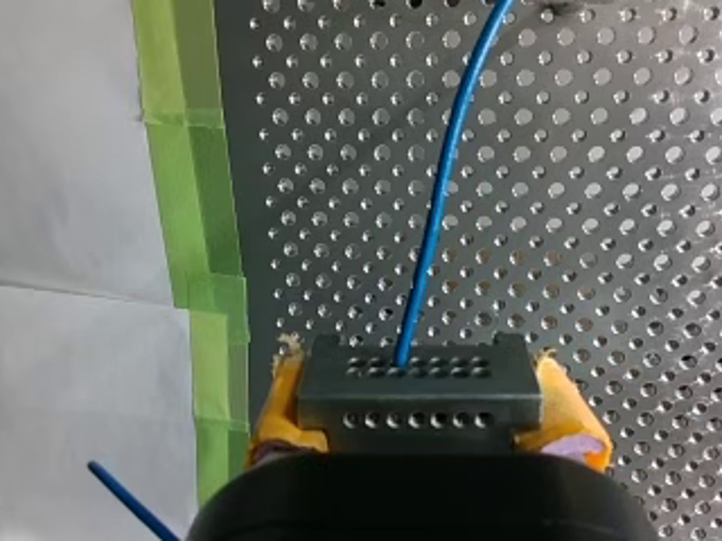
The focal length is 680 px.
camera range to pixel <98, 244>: 0.461 m
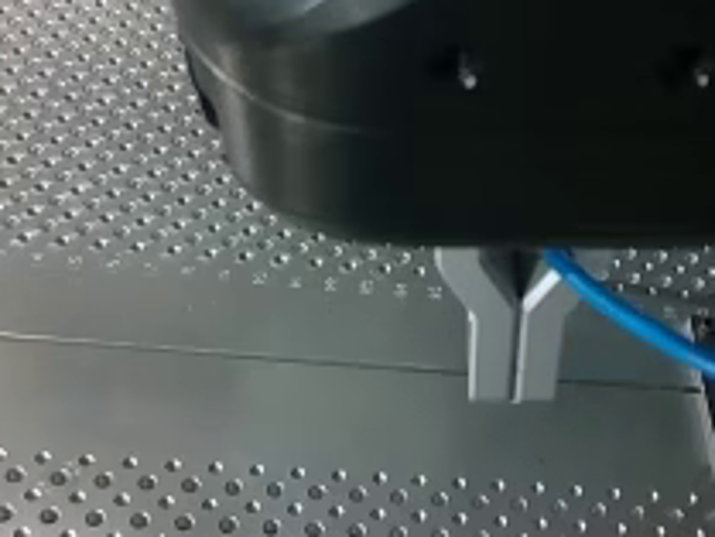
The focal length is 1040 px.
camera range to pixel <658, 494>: 0.516 m
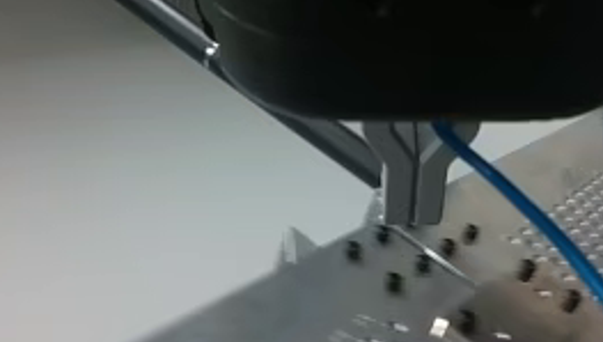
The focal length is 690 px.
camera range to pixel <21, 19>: 2.127 m
